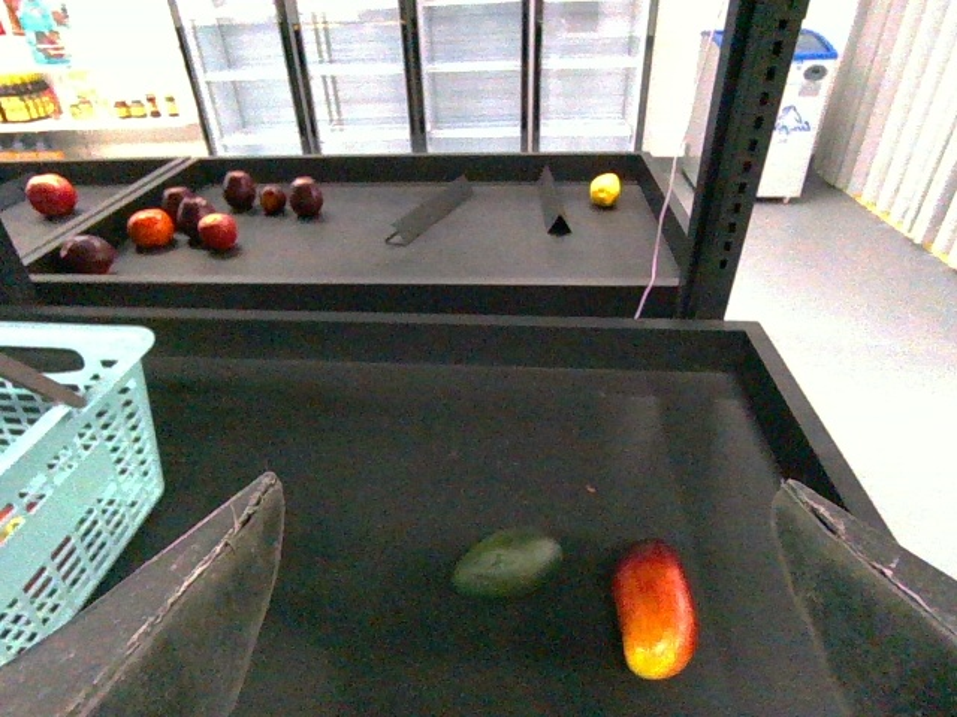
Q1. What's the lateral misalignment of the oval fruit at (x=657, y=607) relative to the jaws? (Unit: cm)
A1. Right: 12.9 centimeters

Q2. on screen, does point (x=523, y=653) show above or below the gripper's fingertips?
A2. Below

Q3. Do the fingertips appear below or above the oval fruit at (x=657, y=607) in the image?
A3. Above

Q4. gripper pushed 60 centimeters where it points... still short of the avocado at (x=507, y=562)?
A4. No

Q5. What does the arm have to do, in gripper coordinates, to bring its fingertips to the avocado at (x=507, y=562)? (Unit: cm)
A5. Right: 1.6 centimeters; down: 33.0 centimeters; forward: 27.9 centimeters

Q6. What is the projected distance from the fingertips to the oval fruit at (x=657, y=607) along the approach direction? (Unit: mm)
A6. About 228 millimeters

